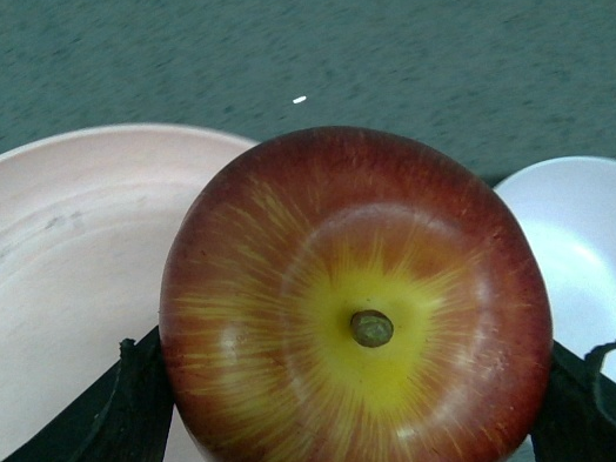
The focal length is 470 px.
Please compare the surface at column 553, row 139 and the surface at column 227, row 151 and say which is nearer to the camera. surface at column 227, row 151
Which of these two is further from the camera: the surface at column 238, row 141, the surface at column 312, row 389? surface at column 238, row 141
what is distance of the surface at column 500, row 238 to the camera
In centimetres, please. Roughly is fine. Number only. 8
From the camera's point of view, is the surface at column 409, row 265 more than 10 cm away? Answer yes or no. no
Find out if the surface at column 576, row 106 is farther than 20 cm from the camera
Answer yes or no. yes
